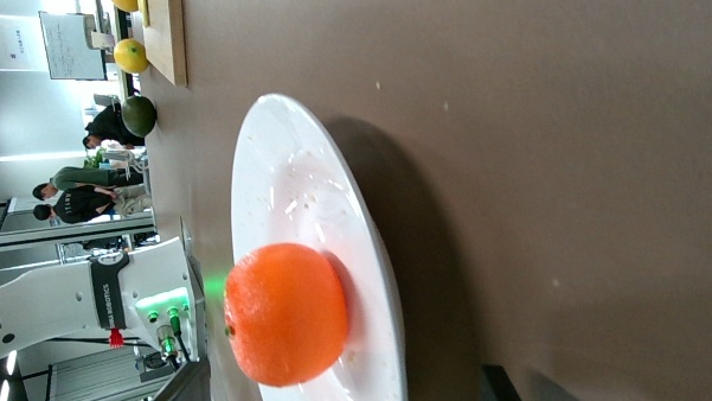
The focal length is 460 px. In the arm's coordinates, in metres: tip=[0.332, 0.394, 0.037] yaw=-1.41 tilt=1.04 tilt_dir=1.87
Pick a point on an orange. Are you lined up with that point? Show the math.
Orange: at (287, 316)
Where the gripper would land if lowered straight down: (444, 341)
Error right in the picture ≈ -0.068 m
Error up in the picture ≈ -0.006 m, ignoring height (the point only appears above the landing spot because of the viewpoint)
Picture right, in the arm's axes = (cos(yaw), sin(yaw)) = (cos(-1.41), sin(-1.41)) = (0.160, -0.987)
Picture up, in the arm's axes = (-sin(yaw), cos(yaw)) = (0.987, 0.160)
Move = error right × picture right + error up × picture up = -0.068 × (0.160, -0.987) + (-0.006) × (0.987, 0.160) = (-0.017, 0.066) m
Target = tip + move = (0.332, 0.394) + (-0.017, 0.066) = (0.315, 0.460) m
Length of the move = √((-0.017)² + 0.066²) = 0.068 m
Lined up (within 0.02 m)? 0.068 ≥ 0.02, so no
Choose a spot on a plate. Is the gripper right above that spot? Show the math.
Plate: at (305, 207)
Where the gripper would land if lowered straight down: (444, 341)
Error right in the picture ≈ -0.123 m
Error up in the picture ≈ 0.033 m
Picture right, in the arm's axes = (cos(yaw), sin(yaw)) = (cos(-1.41), sin(-1.41)) = (0.160, -0.987)
Picture up, in the arm's axes = (-sin(yaw), cos(yaw)) = (0.987, 0.160)
Move = error right × picture right + error up × picture up = -0.123 × (0.160, -0.987) + 0.033 × (0.987, 0.160) = (0.013, 0.127) m
Target = tip + move = (0.332, 0.394) + (0.013, 0.127) = (0.345, 0.521) m
Length of the move = √(0.013² + 0.127²) = 0.128 m
Lined up (within 0.02 m)? 0.128 ≥ 0.02, so no
